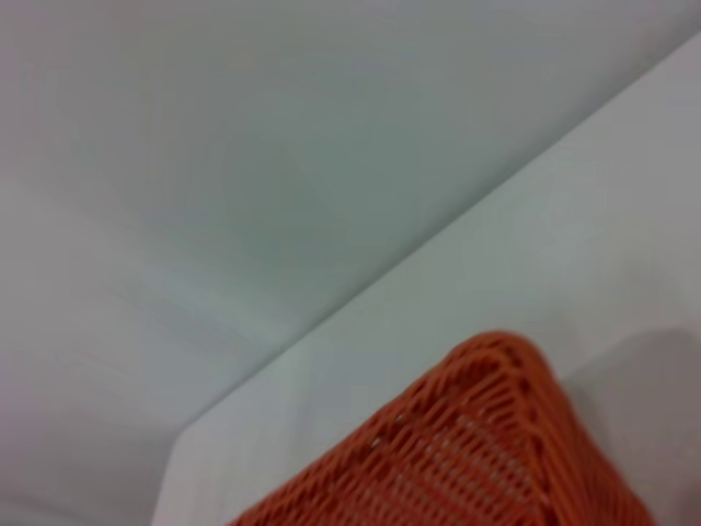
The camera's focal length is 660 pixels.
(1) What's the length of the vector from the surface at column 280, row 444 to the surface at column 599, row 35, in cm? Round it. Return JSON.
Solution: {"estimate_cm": 38}
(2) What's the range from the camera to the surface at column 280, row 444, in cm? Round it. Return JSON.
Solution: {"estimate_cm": 54}
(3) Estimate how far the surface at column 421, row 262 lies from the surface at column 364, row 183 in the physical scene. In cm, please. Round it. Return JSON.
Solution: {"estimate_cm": 8}
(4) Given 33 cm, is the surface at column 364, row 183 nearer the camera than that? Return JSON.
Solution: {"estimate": false}
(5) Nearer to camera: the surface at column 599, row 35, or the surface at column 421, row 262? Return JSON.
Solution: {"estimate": "surface at column 599, row 35"}
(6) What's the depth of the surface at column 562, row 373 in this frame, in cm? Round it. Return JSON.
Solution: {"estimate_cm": 34}
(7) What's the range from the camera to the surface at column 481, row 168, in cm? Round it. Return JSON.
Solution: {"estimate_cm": 46}
